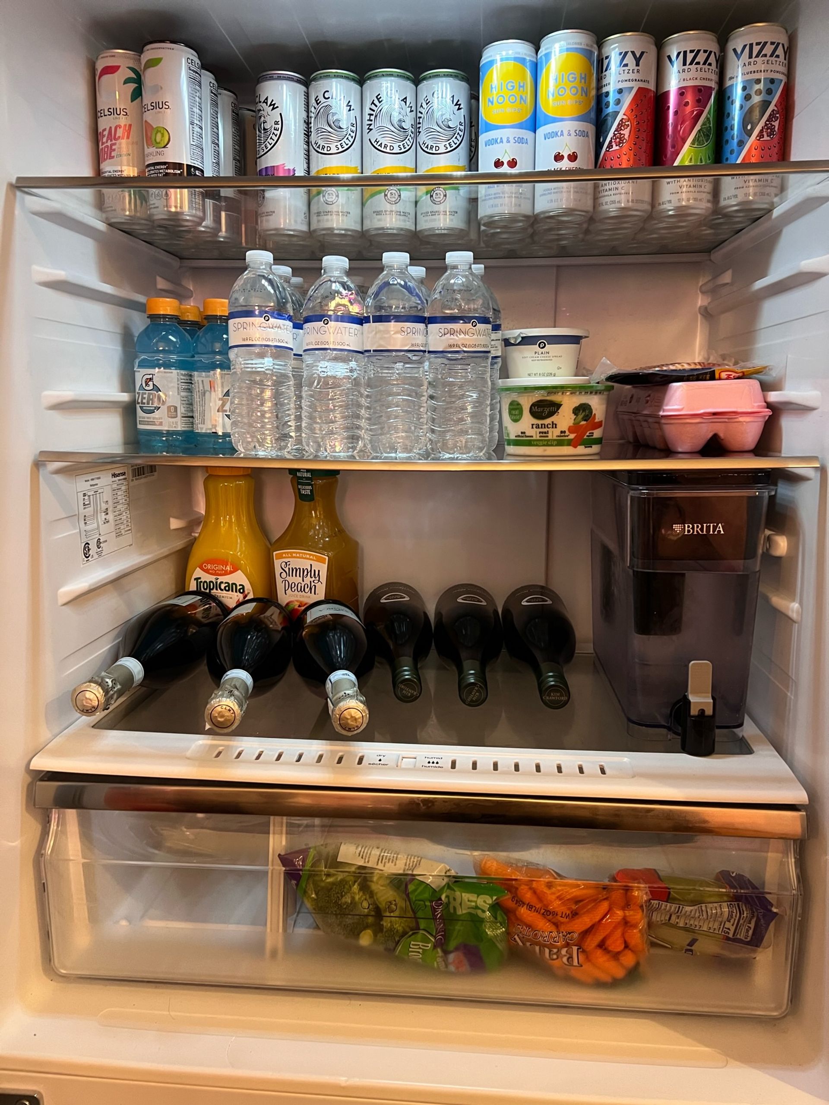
Q: Do you know how wide the spring water bottle located at column 261, row 360 is?
A: 2.0cm B: 6.2cm C: 3.5cm D: 1.1cm
A: B
Q: In this image, is the plastic water bottle located at column 395, row 363 narrower than 3cm?
A: Yes B: No
A: B
Q: 27cm wide hole, the brita water dispenser located at column 678, row 596 pass or not
A: No B: Yes
A: B
Q: Whats the length of the white claw can located at column 283, row 155
A: 48.6cm B: 28.5cm C: 16.7cm
A: C
Q: How long is the plastic water bottle located at column 395, row 363, as best you can tell?
A: 13.2cm B: 19.5cm C: 8.9cm
A: B
Q: How wide is the white claw can located at column 283, row 155, for grasping purposes?
A: 8.5cm B: 1.6cm C: 4.9cm D: 2.8cm
A: C
Q: Along its longest axis, how long is the spring water bottle located at column 261, row 360?
A: 11.2cm B: 20.5cm C: 6.1cm D: 37.4cm
A: B
